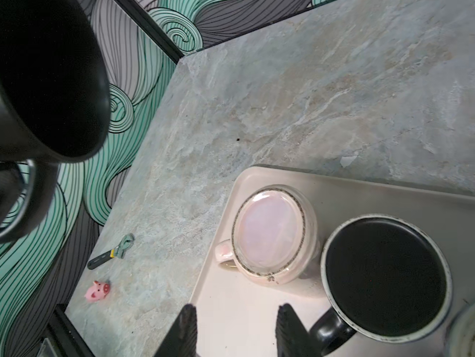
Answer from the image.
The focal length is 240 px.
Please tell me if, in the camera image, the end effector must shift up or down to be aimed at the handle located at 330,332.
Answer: down
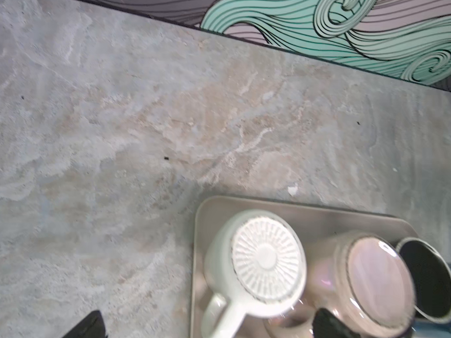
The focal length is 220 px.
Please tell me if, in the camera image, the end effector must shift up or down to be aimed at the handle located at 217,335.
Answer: down
